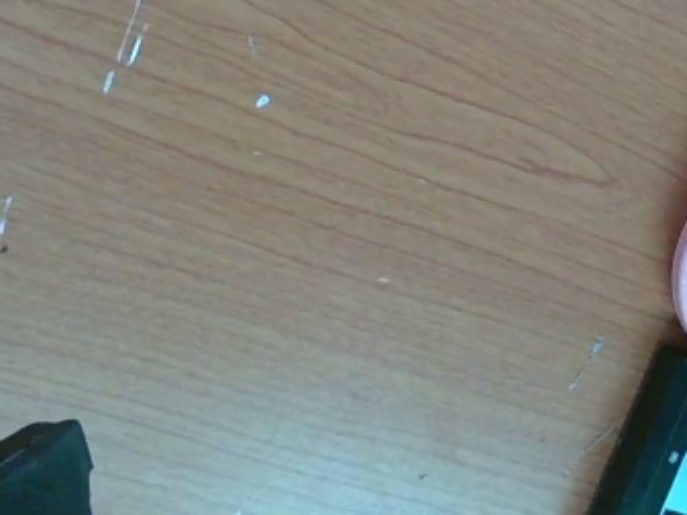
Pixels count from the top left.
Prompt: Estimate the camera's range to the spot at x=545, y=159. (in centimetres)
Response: Maybe 23.3 cm.

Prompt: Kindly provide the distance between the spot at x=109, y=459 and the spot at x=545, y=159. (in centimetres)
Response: ~15.1 cm

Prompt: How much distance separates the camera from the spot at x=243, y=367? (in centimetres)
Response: Roughly 23.6 cm from the viewpoint.

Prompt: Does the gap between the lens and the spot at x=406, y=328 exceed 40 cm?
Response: no

